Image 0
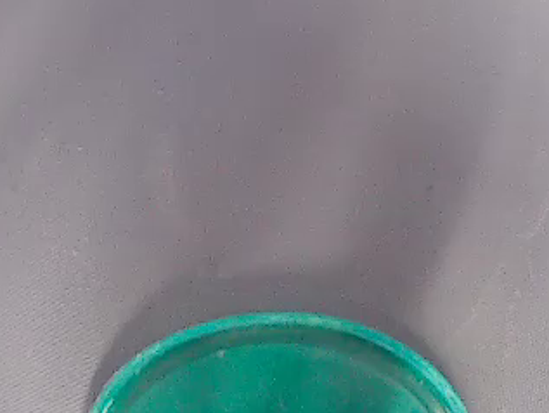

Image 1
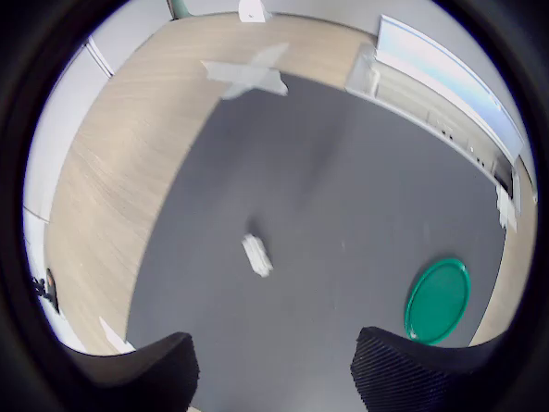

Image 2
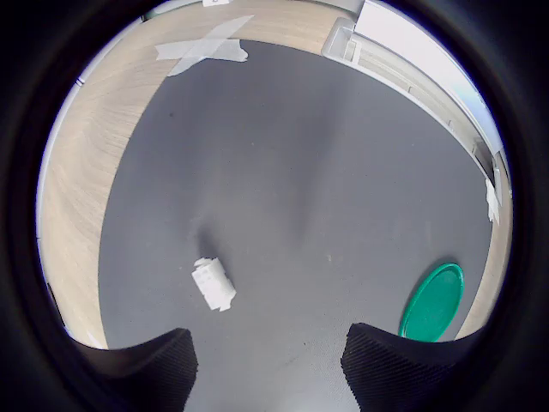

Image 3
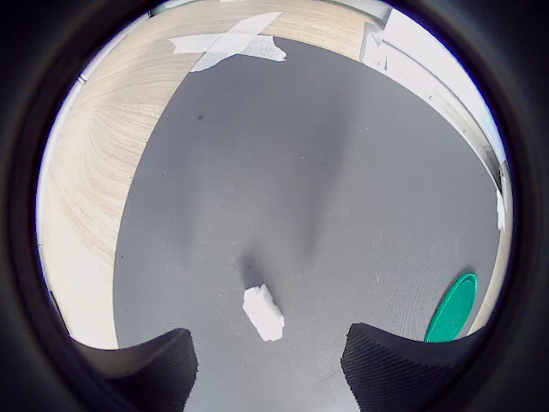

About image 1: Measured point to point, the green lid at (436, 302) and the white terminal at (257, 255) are 17.0 cm apart.
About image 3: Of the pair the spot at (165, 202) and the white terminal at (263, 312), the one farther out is the spot at (165, 202).
